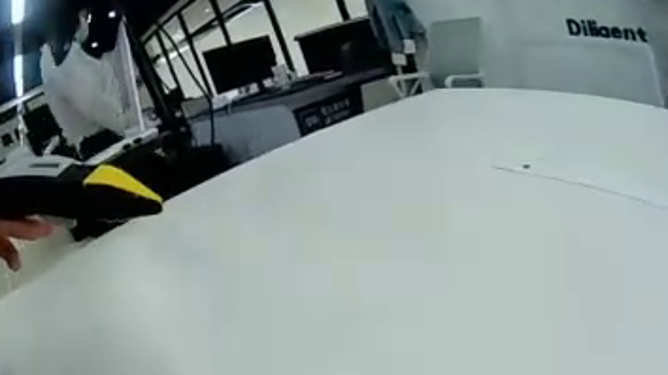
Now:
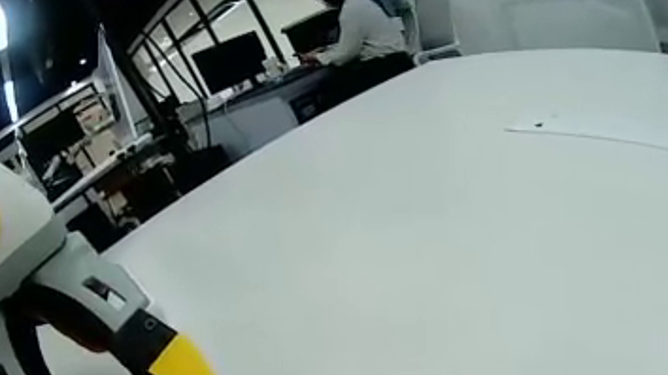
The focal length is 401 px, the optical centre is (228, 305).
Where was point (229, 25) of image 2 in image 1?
[243, 26]
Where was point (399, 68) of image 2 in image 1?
[404, 93]
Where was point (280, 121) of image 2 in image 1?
[282, 129]
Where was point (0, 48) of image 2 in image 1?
[15, 21]
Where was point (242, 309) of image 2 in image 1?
[231, 304]
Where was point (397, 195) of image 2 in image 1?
[384, 216]
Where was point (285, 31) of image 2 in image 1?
[299, 39]
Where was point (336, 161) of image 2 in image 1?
[332, 177]
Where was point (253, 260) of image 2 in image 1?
[245, 261]
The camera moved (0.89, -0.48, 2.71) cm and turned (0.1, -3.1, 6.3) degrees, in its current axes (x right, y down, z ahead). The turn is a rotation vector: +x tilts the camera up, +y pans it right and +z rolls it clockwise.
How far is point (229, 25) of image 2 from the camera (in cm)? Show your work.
Match in image 1: (243, 26)
Lens distortion: too large to triangulate
Estimated depth: about 375.7 cm
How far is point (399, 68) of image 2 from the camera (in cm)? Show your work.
Match in image 1: (404, 93)
Lens distortion: too large to triangulate
Estimated depth: about 176.6 cm
